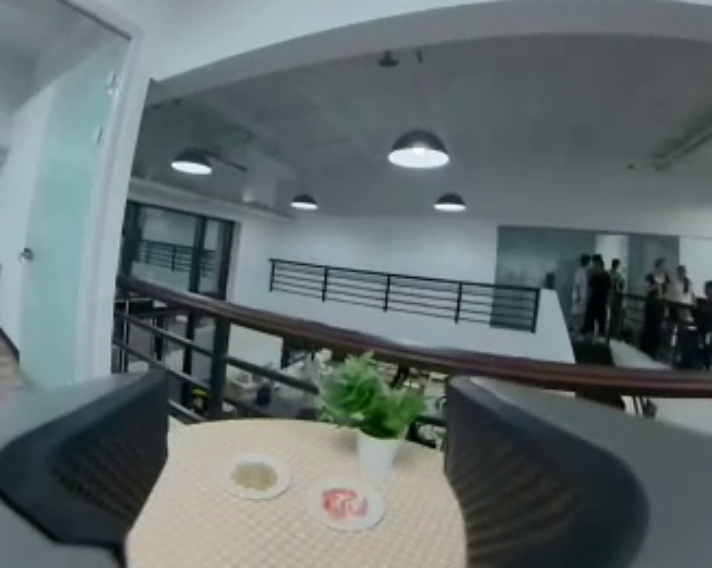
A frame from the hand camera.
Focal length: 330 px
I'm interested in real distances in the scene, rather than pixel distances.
| measured distance the spot at [33, 286] to the spot at [399, 512] | 2.42 meters |
| measured distance the spot at [118, 216] to the spot at [79, 253] | 0.30 meters |
| measured distance the spot at [225, 312] to the spot at [582, 72] | 4.22 meters |
| depth at the spot at [118, 216] | 1.41 meters |
| the spot at [225, 312] depth estimate | 1.35 meters |
| distance from camera to the spot at [33, 286] | 1.56 meters |
